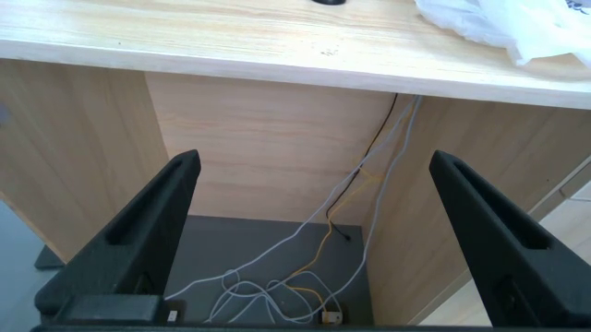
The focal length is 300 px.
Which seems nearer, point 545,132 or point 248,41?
point 248,41

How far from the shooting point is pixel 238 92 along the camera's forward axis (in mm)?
809

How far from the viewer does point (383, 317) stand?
3.157 feet

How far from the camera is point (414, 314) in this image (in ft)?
2.526

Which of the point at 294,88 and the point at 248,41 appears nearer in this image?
the point at 248,41

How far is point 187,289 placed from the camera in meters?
1.049

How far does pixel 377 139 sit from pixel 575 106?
0.592 meters

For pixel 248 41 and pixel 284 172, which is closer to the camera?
pixel 248 41

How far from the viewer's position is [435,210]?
2.337ft

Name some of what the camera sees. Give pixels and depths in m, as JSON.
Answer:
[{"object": "desk", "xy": [231, 37], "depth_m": 0.306}]

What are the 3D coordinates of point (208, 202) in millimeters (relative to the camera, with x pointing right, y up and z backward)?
(-325, -110, -1169)

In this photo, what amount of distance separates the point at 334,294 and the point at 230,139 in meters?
0.639

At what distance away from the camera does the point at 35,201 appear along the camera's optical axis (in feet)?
1.637

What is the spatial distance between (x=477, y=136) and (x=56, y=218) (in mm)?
783

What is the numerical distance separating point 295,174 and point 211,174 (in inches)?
11.20

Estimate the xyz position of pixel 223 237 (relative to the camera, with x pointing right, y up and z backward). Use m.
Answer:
(-0.267, -0.245, -1.177)

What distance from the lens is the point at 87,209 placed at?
624 mm

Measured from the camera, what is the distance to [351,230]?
1.218m
